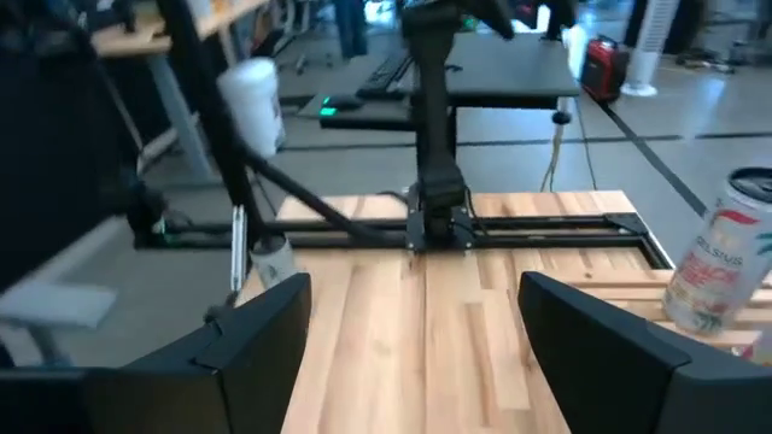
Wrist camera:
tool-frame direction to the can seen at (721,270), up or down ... down
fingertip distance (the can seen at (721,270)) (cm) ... 35.5
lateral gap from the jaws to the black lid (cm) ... right by 28.5
